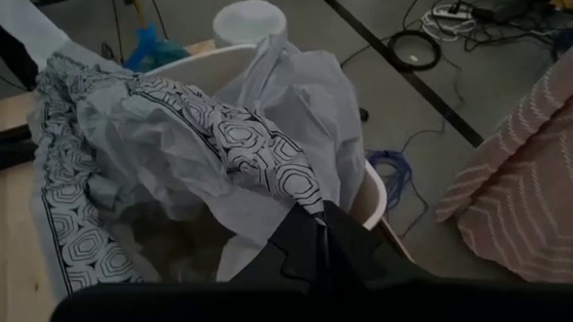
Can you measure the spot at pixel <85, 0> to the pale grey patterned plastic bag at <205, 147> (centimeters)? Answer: approximately 248.5 centimeters
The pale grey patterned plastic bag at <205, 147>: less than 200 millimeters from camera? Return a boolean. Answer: true
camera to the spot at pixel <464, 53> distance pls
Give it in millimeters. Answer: approximately 1828 millimeters
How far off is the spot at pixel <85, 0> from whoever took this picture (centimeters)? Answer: approximately 204.4 centimeters
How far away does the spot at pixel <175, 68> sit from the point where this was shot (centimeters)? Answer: approximately 30.1 centimeters
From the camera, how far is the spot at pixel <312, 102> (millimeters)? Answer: approximately 224 millimeters
